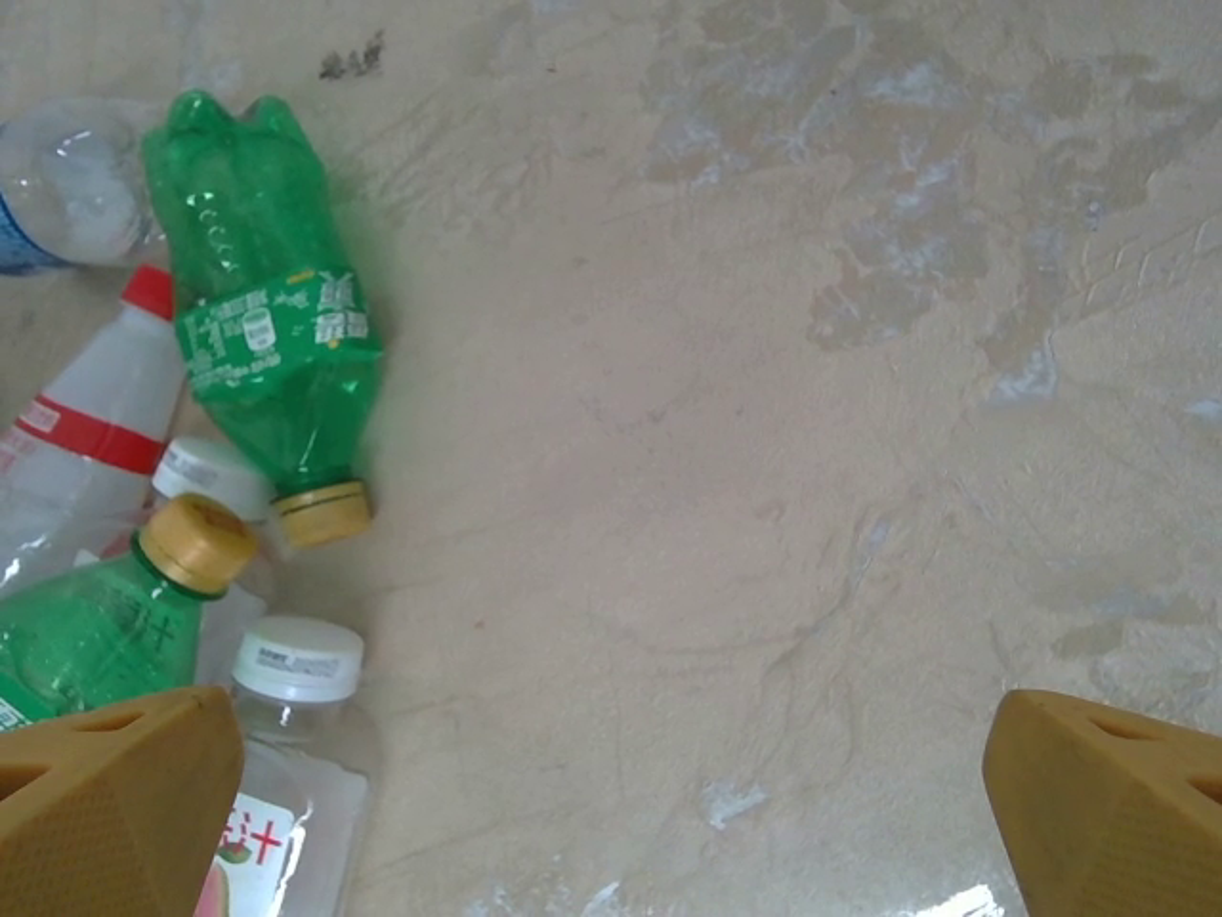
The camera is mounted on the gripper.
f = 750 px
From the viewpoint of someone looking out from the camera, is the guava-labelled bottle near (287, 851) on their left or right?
left

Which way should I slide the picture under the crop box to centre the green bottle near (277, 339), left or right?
right

